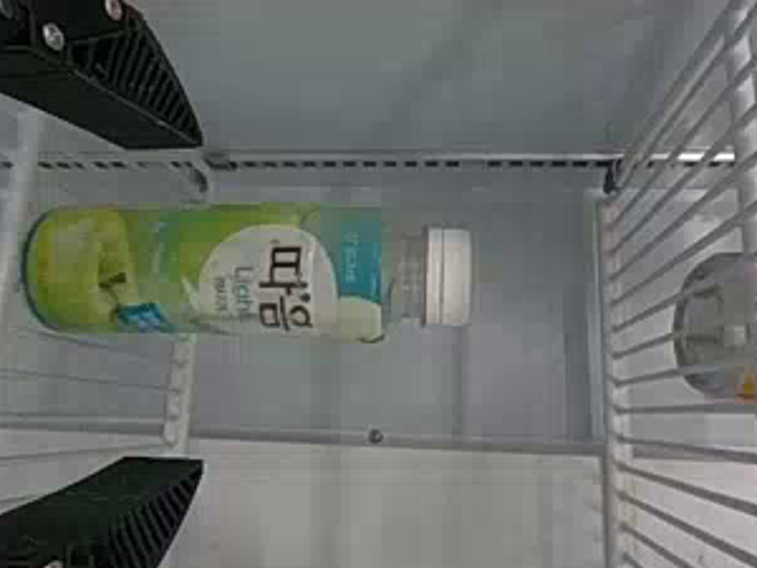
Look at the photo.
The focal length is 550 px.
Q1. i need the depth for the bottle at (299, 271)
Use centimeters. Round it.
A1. It's 21 centimeters away.

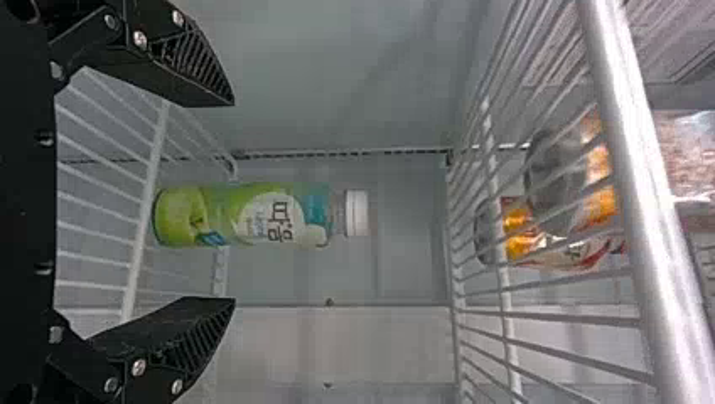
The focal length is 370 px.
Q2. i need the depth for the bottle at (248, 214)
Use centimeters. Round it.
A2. It's 30 centimeters away.

